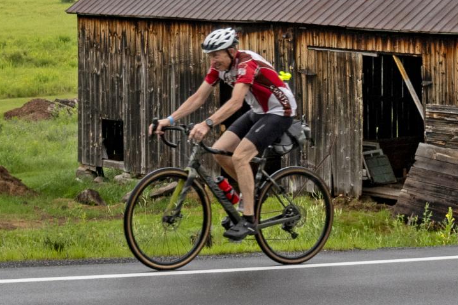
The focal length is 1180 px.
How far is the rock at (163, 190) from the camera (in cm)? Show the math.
Edges: (149, 195), (176, 186)
Physical size ≈ 25.5 cm
Apparent size = √((176 − 149)² + (195 − 186)²) = 28 px
Distance from the camera = focal length × physical size ÷ apparent size = 1180 × 25.5 ÷ 28 = 1074.6 cm
